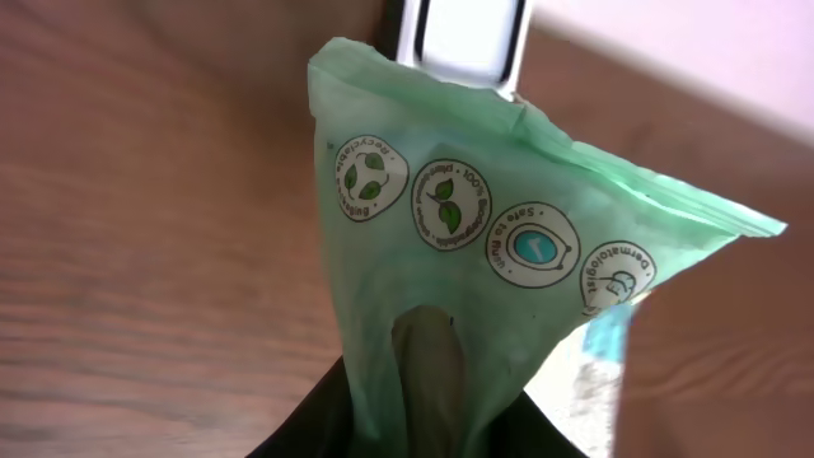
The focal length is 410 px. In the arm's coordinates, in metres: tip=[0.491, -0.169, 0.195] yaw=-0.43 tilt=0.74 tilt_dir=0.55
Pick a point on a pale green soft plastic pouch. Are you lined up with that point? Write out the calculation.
Pale green soft plastic pouch: pixel (496, 256)
Spot straight below the gripper: (406, 376)
Offset right in the picture ≈ 0.007 m
Offset up in the picture ≈ 0.026 m
Picture right, in the arm's axes = (cos(yaw), sin(yaw)) = (cos(-0.43), sin(-0.43)) = (0.909, -0.417)
Picture up, in the arm's axes = (-sin(yaw), cos(yaw)) = (0.417, 0.909)
Move = offset right × picture right + offset up × picture up = 0.007 × (0.909, -0.417) + 0.026 × (0.417, 0.909) = (0.017, 0.021) m
Target = tip + move = (0.491, -0.169) + (0.017, 0.021) = (0.508, -0.148) m
Distance to move = √(0.017² + 0.021²) = 0.027 m
Lined up (within 0.02 m)? 0.027 ≥ 0.02, so no
